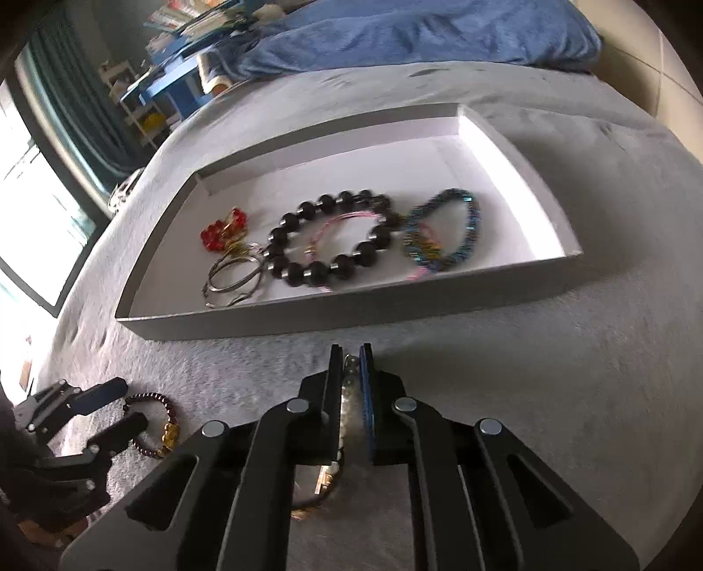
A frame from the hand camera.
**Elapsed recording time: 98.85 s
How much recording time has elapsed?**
The elapsed recording time is 98.85 s.

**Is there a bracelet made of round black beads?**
Yes, there is.

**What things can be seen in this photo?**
There is a shallow box of bracelets and rings, more bracelets outside it, two black grippers, a grey bed cover, blue fabric, a curtain and a cluttered blue desk.

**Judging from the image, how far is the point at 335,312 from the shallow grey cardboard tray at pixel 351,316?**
0.9 cm

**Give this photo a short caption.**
Gripper sorting jewellery on a bed

